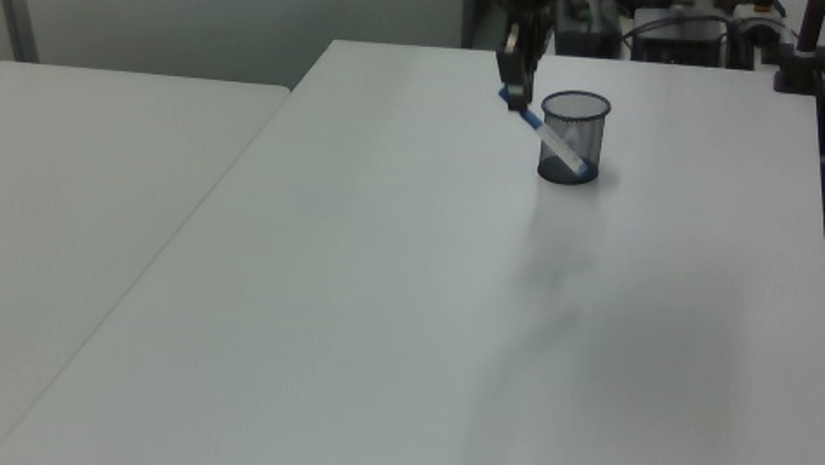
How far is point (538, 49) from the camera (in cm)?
121.2
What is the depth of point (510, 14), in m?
1.155
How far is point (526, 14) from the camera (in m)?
1.154
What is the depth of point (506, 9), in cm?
115.4
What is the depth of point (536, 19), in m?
1.192
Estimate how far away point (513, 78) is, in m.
1.194
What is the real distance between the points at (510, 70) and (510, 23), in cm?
5.0
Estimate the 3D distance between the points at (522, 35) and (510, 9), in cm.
3.1
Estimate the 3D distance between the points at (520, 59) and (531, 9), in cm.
5.3
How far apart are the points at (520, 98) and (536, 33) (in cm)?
7.8
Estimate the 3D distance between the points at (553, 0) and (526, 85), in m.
0.104
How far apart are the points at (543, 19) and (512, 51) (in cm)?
7.2
